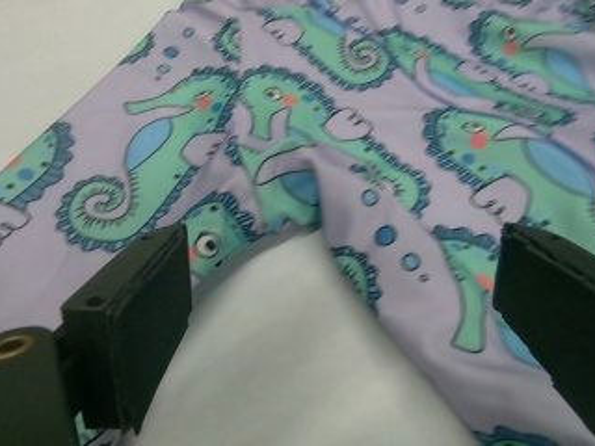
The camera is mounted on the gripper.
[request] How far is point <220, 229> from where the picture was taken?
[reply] About 0.155 m
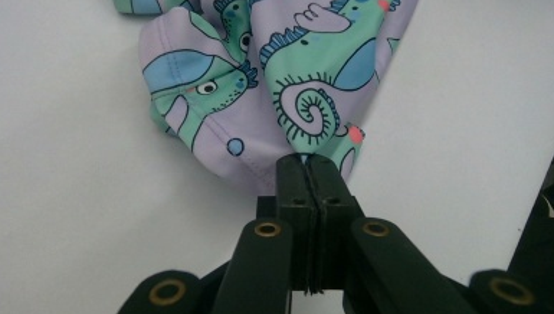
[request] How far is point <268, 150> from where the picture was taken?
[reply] About 0.096 m
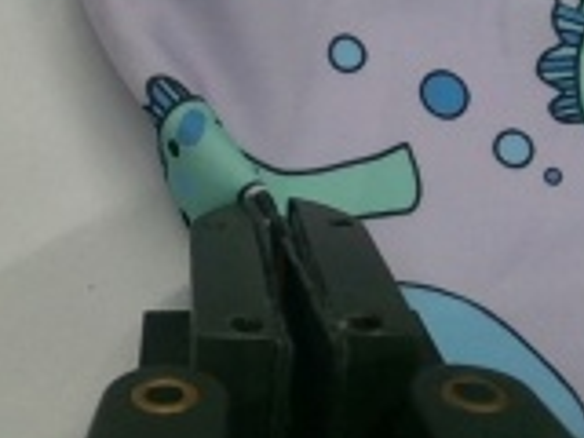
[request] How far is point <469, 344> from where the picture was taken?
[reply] About 0.097 m
